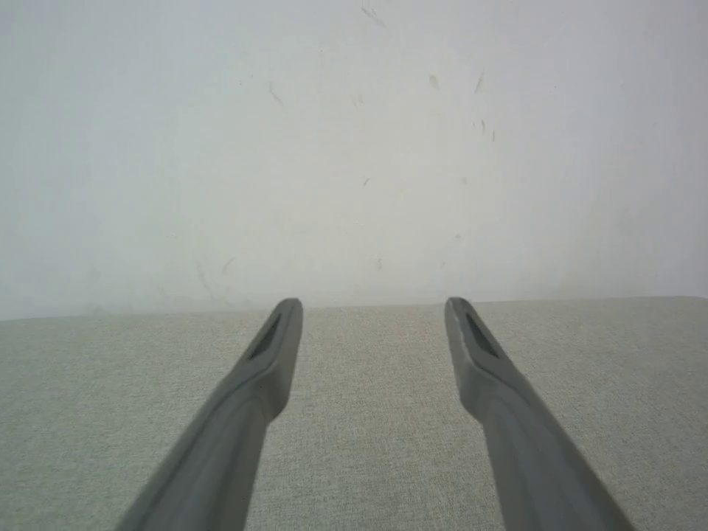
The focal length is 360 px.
[INFO] the point at <300, 194> range from camera: 20.5 inches
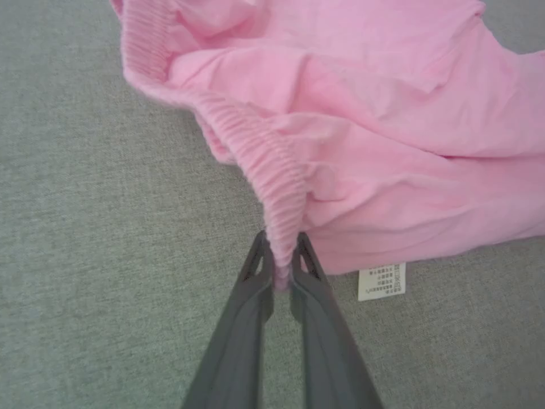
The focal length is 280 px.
[INFO] the small white printed label near <381, 281> range from camera: 5.4 inches
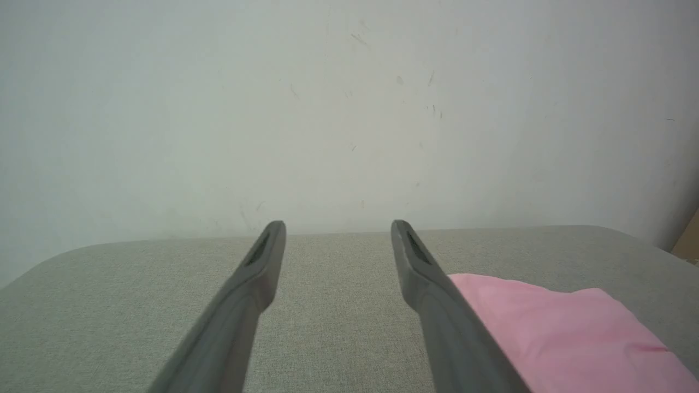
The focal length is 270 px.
[INFO] the garment near <568, 333> range from camera: 9.0 inches
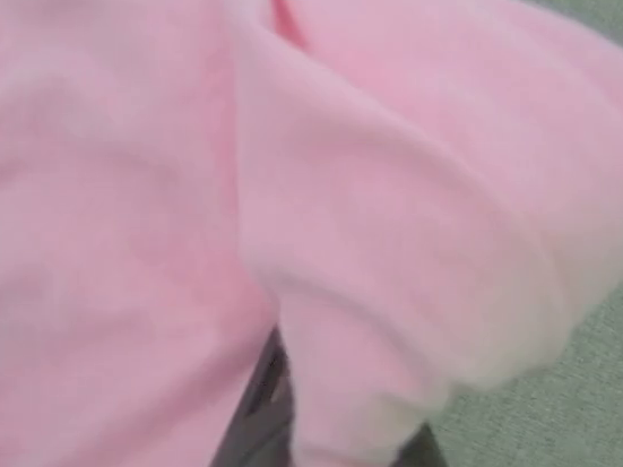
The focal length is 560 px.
[INFO] the point at <115, 89> range from camera: 5.6 inches
